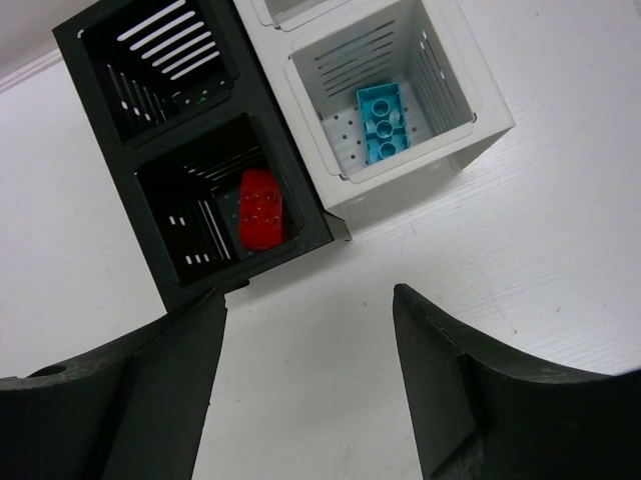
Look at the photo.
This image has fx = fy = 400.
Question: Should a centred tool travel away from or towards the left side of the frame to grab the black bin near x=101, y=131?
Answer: towards

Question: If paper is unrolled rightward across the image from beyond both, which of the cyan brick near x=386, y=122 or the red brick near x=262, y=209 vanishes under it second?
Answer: the cyan brick

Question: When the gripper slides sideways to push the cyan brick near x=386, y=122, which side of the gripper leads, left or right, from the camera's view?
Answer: right

